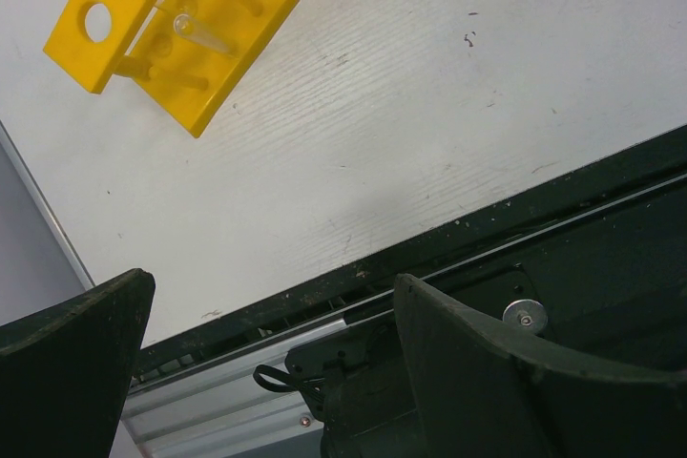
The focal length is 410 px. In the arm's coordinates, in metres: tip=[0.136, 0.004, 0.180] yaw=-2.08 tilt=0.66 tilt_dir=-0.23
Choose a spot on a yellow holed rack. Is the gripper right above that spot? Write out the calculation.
Yellow holed rack: at (204, 38)
Spot straight below the gripper: (329, 199)
Offset right in the image: about -0.068 m
Offset up in the image: about 0.104 m
Image right, in the arm's axes = (cos(yaw), sin(yaw)) = (cos(-2.08), sin(-2.08)) = (-0.487, -0.873)
Image up, in the arm's axes = (-sin(yaw), cos(yaw)) = (0.873, -0.487)
Move = offset right * image right + offset up * image up = -0.068 * (-0.487, -0.873) + 0.104 * (0.873, -0.487) = (0.124, 0.009) m
New position = tip + move = (0.136, 0.004) + (0.124, 0.009) = (0.260, 0.013) m
Length of the move = sqrt(0.124^2 + 0.009^2) = 0.124 m
Lined up (within 0.02 m)? 0.124 >= 0.02, so no
